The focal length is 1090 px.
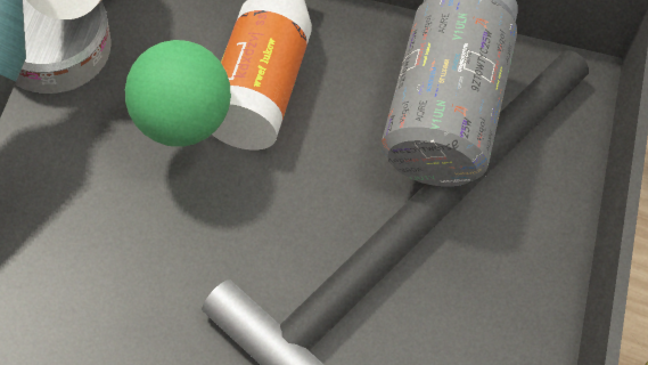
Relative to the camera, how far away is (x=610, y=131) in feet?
2.603

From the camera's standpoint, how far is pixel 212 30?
815 millimetres

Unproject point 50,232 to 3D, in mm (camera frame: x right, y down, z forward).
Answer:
(-183, 33, 723)

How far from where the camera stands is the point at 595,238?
29.50 inches

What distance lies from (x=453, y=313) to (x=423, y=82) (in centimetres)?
15.0

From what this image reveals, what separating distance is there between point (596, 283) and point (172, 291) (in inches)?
10.72

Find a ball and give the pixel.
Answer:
[178, 92]

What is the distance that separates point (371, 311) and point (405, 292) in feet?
0.088

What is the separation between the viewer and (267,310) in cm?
70.6

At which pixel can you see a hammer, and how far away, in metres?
(371, 264), 0.701 metres

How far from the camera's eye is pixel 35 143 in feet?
2.483

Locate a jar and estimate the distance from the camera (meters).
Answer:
[452, 81], 0.689 meters

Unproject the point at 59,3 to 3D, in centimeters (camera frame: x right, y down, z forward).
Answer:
(-17.2, -11.6, 70.4)

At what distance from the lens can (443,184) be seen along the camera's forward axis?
0.722m

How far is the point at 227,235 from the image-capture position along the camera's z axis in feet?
2.399

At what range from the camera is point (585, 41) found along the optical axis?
32.32 inches
